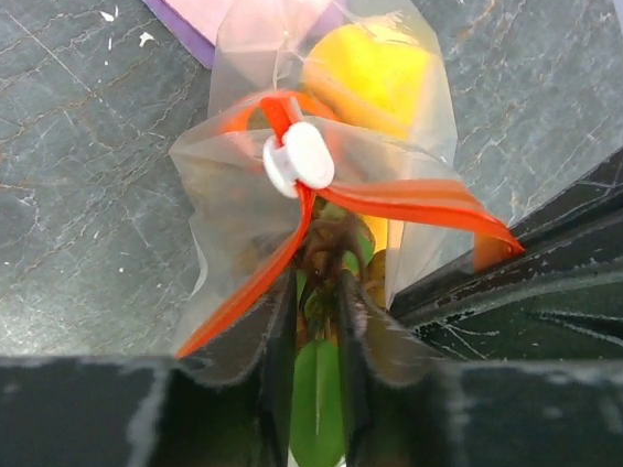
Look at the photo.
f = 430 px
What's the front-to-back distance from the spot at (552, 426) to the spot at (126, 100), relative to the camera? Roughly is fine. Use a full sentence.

Compared with the spot at (552, 426), the spot at (126, 100) is farther from the lens by 25 centimeters.

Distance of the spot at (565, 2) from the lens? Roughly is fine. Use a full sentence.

From the look of it, the spot at (565, 2) is 44 centimeters from the camera.

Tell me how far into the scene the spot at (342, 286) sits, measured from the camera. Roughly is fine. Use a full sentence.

In this image, the depth of the spot at (342, 286) is roughly 13 centimeters.

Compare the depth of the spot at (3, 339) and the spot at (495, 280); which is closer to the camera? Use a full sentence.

Comparing the spot at (3, 339) and the spot at (495, 280), the smaller distance from the camera belongs to the spot at (495, 280).

